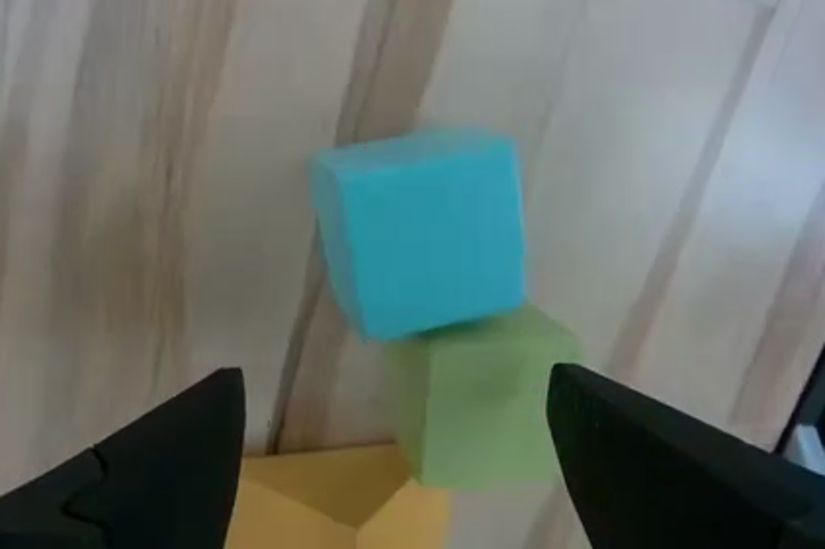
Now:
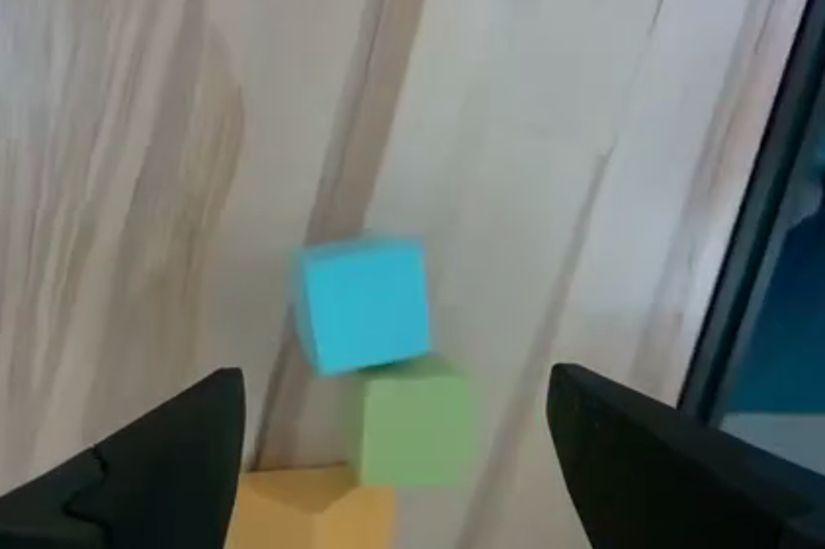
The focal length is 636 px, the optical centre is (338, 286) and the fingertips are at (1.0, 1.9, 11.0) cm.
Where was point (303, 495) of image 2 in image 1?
[339, 494]
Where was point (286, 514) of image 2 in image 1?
[316, 524]
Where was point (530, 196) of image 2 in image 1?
[658, 70]
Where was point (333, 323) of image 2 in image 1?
[384, 266]
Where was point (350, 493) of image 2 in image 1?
[398, 494]
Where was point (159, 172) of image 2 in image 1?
[114, 41]
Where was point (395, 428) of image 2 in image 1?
[465, 409]
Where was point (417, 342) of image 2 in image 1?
[503, 289]
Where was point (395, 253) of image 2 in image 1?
[471, 156]
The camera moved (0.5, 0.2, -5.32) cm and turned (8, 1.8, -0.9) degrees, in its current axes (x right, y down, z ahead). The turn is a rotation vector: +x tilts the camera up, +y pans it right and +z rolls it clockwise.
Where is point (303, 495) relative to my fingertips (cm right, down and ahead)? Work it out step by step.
Same point in image 1: (339, 494)
Lens distortion: small
Corrected for the turn = (339, 494) rotated by (-8, -1.8, 0.9) degrees = (314, 598)
Parallax in y = 598 - 495 = 103 px
Pixels from centre = 598 - 286 = 312 px
Depth = (focal length · move down - pixels from centre · move ahead) / parallax = (636 · 0.2 - 312 · (-5.32)) / 103 = (127.2 - (-1659.84)) / 103 = 1787.04 / 103 = 17.3 cm
Right of the camera = (x - centre x) · depth / focal length = (303 - 338) · 17.3 / 636 = -1.0 cm
Down from the camera = (y - centre y) · depth / focal length = (495 - 286) · 17.3 / 636 = 5.7 cm
From the fingertips = (right, down, depth) - fingertips = (-1.0, 5.7, 17.3) - (1.0, 1.9, 11.0) = (-2.0, 3.8, 6.3) cm
If I closed now, would that point be between the fingertips? no
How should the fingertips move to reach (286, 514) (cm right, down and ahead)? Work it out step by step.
Same point in image 1: (316, 524)
Lens distortion: small
Corrected for the turn = (316, 524) rotated by (-8, -1.8, 0.9) degrees = (289, 632)
Parallax in y = 632 - 514 = 118 px
Pixels from centre = 632 - 286 = 346 px
Depth = (focal length · move down - pixels from centre · move ahead) / parallax = (636 · 0.2 - 346 · (-5.32)) / 118 = (127.2 - (-1840.72)) / 118 = 1967.92 / 118 = 16.7 cm
Right of the camera = (x - centre x) · depth / focal length = (286 - 338) · 16.7 / 636 = -1.4 cm
Down from the camera = (y - centre y) · depth / focal length = (514 - 286) · 16.7 / 636 = 6.0 cm
From the fingertips = (right, down, depth) - fingertips = (-1.4, 6.0, 16.7) - (1.0, 1.9, 11.0) = (-2.4, 4.1, 5.7) cm
If I closed now, would that point be between the fingertips? no
